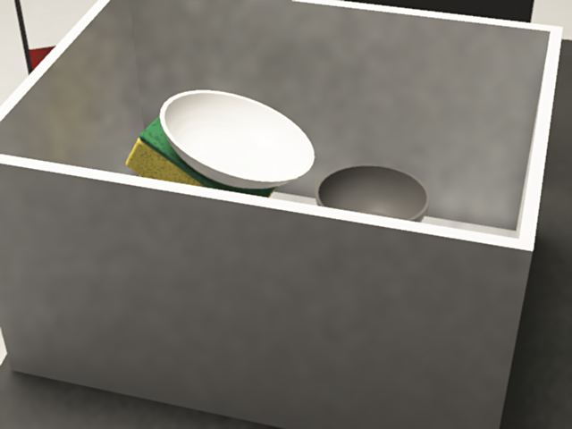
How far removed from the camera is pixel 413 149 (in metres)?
0.957

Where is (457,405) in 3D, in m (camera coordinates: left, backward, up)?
(-0.123, -0.729, -0.138)

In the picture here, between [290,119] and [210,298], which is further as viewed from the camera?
[290,119]

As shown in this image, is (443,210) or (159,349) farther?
(443,210)

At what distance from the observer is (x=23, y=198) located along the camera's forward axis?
0.720 m

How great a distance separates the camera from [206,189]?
2.225 feet

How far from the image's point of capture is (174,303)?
0.744 m

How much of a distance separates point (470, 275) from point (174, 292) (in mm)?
218

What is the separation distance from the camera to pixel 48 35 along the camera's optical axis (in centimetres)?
270.3

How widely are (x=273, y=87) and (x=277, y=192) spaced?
125 millimetres

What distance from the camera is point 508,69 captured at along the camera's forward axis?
880 mm

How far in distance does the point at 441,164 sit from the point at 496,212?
0.242 ft

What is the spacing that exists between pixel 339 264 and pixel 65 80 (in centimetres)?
30.9

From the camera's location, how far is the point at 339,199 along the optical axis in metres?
0.942

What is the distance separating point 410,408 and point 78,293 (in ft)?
0.865

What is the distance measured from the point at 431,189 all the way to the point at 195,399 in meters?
0.324

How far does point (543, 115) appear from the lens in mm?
746

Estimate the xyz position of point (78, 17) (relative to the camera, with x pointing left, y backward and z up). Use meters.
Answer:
(0.572, -2.781, 0.542)

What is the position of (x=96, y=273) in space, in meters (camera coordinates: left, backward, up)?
(0.140, -0.748, -0.044)

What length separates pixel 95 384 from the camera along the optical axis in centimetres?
83.0

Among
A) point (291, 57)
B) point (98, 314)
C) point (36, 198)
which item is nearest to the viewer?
point (36, 198)

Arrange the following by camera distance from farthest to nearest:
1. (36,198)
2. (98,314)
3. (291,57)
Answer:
(291,57), (98,314), (36,198)
